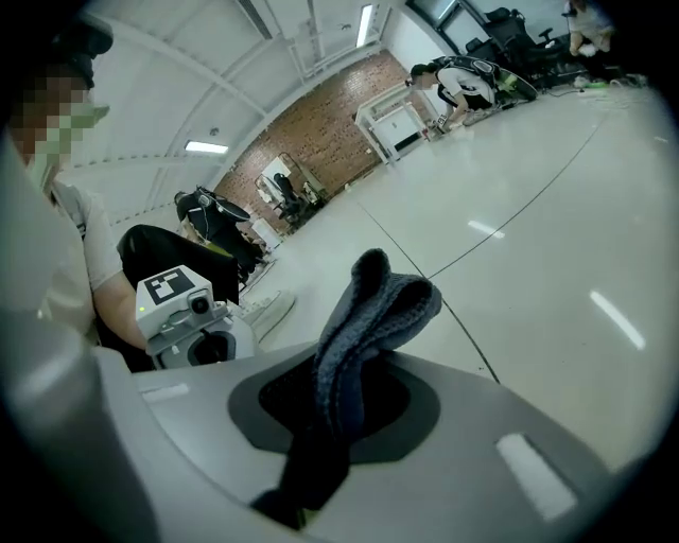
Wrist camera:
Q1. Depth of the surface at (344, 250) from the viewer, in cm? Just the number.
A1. 55.2

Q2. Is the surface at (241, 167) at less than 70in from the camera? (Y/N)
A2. N

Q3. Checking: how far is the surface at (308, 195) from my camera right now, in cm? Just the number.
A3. 335.5

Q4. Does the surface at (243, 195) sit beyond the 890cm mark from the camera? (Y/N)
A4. N

